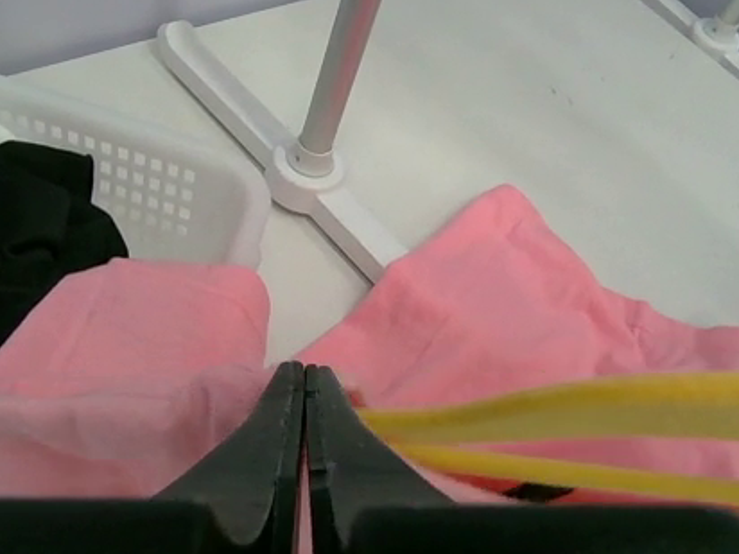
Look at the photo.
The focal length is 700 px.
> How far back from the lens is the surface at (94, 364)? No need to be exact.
~29 cm
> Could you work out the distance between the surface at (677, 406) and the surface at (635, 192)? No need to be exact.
~55 cm
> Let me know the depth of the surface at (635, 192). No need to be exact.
~63 cm
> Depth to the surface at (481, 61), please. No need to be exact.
~69 cm
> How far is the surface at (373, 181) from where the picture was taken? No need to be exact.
~56 cm
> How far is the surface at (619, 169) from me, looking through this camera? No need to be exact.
~64 cm
